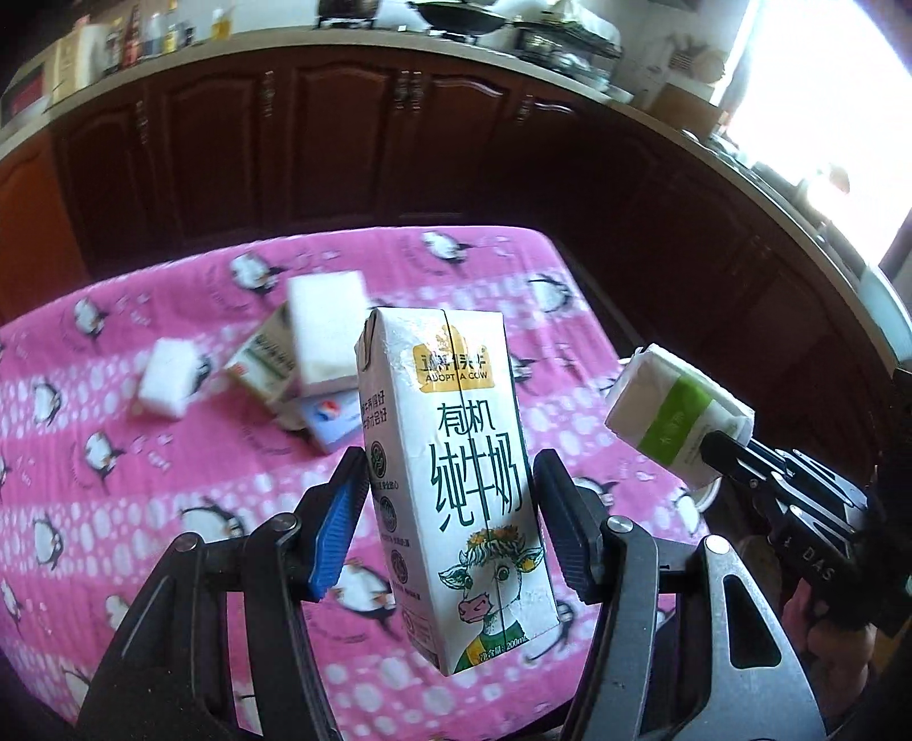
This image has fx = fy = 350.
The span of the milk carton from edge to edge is 2 inches.
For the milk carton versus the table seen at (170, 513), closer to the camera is the milk carton.
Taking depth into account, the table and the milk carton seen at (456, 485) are 9 inches apart.
